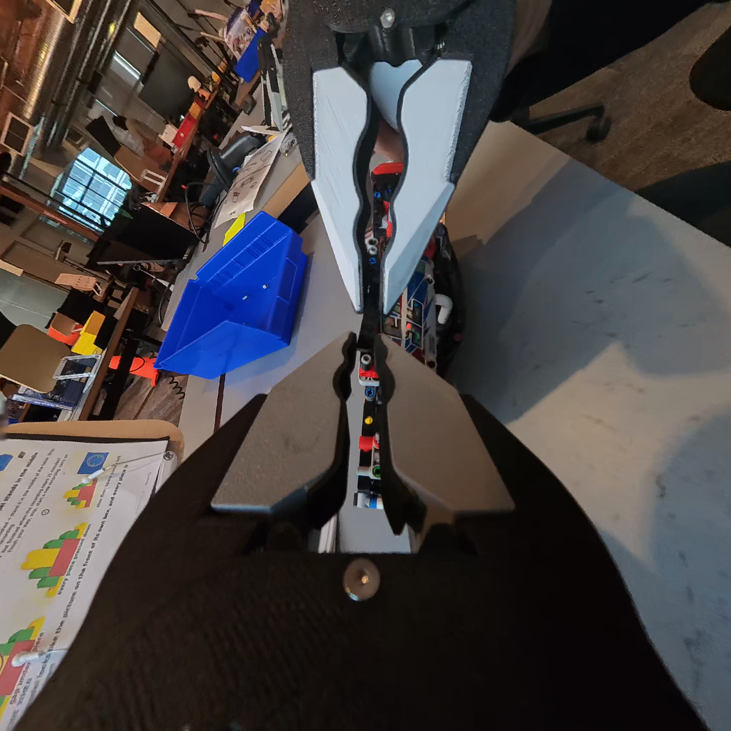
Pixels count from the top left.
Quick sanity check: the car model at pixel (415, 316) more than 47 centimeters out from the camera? no
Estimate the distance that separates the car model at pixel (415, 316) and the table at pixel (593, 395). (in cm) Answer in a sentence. Going straight from the car model at pixel (415, 316) to the table at pixel (593, 395) covers 12.4 centimeters.
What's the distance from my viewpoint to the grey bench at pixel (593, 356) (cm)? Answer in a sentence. The distance between the lens and the grey bench at pixel (593, 356) is 20.4 centimeters.
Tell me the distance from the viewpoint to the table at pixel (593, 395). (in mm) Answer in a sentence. From the lens, the table at pixel (593, 395) is about 195 millimeters away.
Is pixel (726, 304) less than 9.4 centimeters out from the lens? no
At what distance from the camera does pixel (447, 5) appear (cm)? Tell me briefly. The range from the camera to pixel (447, 5) is 10.9 centimeters.
